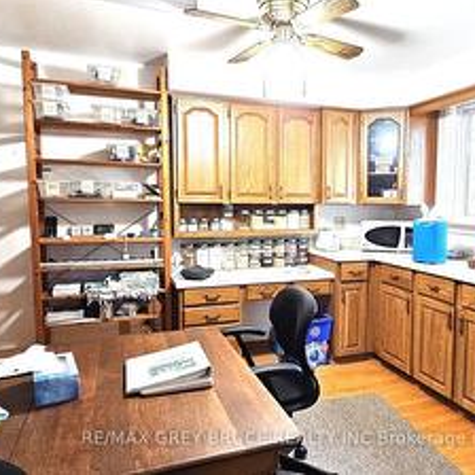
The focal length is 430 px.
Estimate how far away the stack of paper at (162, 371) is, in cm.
140.9
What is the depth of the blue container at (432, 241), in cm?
301.0
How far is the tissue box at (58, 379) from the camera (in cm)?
126.8
